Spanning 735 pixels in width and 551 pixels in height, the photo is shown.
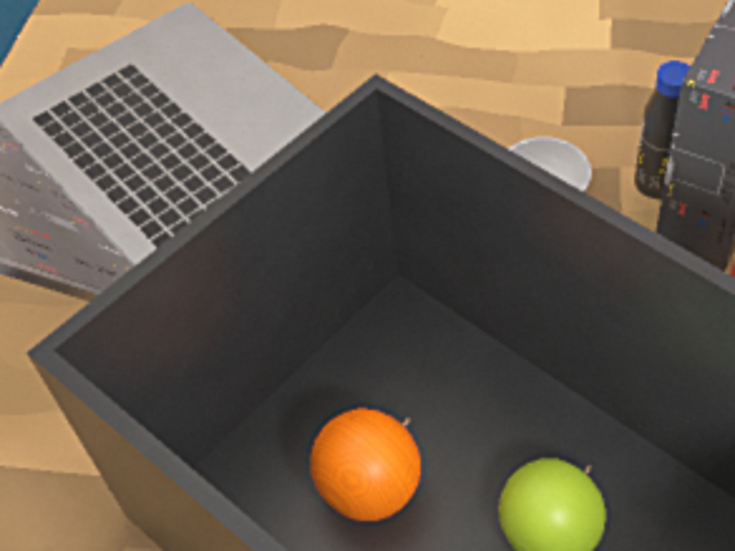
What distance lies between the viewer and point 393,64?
110.3cm

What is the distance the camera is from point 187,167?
1.02m

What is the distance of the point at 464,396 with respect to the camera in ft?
2.82

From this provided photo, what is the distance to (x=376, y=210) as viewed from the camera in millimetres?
854

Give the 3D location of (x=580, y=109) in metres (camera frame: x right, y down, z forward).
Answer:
(0.205, -0.160, 1.042)

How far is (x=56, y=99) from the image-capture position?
3.593 ft

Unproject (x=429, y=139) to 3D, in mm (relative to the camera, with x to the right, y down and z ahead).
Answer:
(43, -95, 761)

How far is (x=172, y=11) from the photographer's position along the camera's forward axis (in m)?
1.16

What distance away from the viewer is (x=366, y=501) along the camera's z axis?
0.76 m

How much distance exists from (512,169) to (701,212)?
23.3cm

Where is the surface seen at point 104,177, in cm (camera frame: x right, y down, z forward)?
(-23.8, -9.0, 102.4)

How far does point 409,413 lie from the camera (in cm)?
85.6

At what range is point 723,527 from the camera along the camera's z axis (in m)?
0.78
